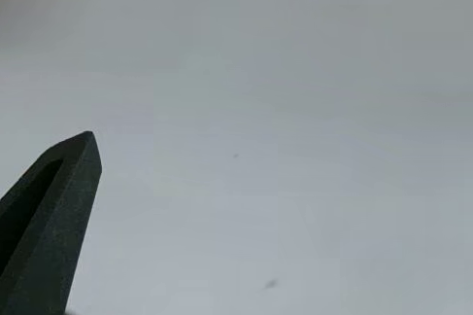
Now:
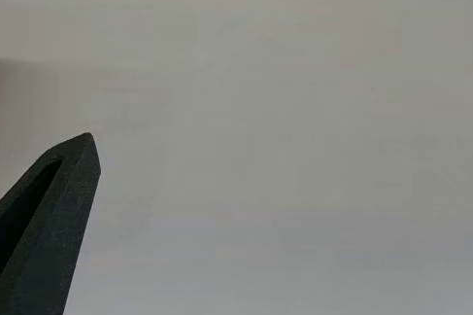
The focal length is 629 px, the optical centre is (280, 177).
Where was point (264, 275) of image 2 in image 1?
[293, 115]
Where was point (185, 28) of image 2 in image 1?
out of view
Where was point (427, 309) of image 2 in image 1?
[437, 165]
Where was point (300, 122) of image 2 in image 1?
out of view
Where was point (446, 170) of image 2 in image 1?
out of view
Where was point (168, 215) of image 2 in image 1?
[206, 42]
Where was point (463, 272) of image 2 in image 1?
out of view
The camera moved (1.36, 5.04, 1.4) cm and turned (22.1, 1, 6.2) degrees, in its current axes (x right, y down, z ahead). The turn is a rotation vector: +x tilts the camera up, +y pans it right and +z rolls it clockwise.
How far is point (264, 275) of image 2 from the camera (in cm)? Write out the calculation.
Match in image 1: (293, 115)
Lens distortion: small
Corrected for the turn = (293, 115) rotated by (-22.1, -1, -6.2) degrees = (289, 362)
Shift in y = 362 - 275 = 87 px
Pixels from centre = 362 - 177 = 185 px
Depth = (focal length * move down - pixels from centre * move ahead) / shift = (629 * 5.04 - 185 * 1.4) / 87 = (3170.16 - 259) / 87 = 2911.16 / 87 = 33.5 cm
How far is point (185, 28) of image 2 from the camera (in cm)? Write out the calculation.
Match in image 1: out of view, so can't triangulate
Depth by eye ≈ 56.0 cm
